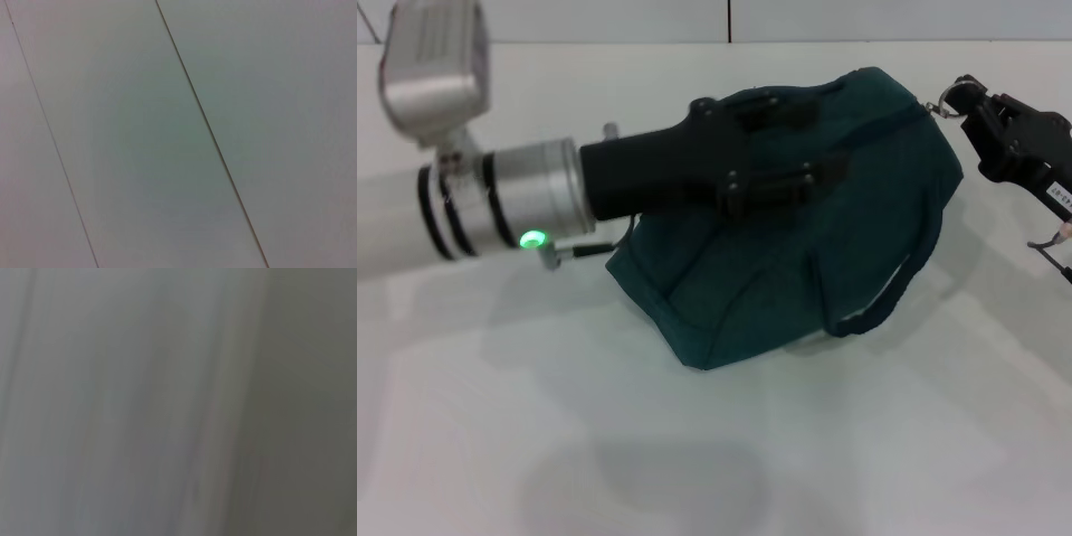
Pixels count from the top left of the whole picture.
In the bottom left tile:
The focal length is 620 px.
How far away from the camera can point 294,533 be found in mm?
1530

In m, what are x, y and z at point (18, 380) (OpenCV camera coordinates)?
(-0.146, -0.020, 0.573)

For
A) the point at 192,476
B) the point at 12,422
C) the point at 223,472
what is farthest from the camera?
the point at 223,472

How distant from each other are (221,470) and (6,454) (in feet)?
3.134

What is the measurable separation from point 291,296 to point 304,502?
0.518 m

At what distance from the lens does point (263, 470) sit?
1.555 m

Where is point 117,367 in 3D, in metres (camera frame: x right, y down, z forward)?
(-0.077, -0.043, 0.775)

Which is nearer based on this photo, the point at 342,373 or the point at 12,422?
the point at 12,422

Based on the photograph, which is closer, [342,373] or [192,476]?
[192,476]

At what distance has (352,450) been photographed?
1.504 m

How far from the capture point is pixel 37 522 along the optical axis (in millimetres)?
655

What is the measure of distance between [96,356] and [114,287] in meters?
0.086

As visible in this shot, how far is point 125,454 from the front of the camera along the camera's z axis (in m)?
0.853

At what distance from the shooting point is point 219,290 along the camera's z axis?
1172mm

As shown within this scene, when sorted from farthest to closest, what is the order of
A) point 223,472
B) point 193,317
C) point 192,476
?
point 223,472
point 192,476
point 193,317

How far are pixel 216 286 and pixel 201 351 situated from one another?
0.129 metres

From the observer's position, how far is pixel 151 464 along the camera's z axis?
96.9 centimetres

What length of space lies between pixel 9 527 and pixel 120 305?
0.294 m

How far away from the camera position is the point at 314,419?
1.529 metres

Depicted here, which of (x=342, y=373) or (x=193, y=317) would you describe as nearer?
(x=193, y=317)

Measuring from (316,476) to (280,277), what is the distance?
1.677 feet

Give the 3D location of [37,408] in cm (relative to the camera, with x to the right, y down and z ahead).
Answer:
(-13.8, 0.6, 61.3)

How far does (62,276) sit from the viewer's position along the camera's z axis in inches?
24.13
